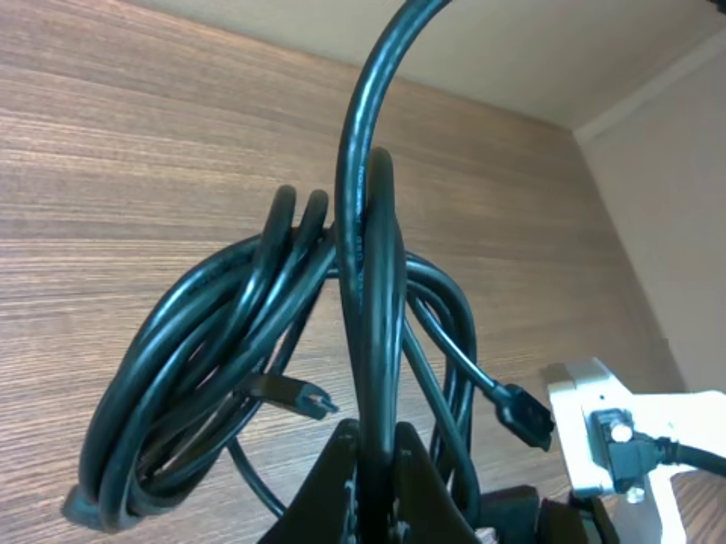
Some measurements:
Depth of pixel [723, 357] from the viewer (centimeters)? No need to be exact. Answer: 68 centimeters.
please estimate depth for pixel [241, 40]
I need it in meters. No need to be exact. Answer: 0.49 meters.
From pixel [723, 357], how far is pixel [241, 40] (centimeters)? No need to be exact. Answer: 76 centimeters.
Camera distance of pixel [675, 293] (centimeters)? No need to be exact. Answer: 73 centimeters.
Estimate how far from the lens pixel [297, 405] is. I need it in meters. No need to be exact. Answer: 0.10 meters.
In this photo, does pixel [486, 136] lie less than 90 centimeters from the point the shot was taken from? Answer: Yep.
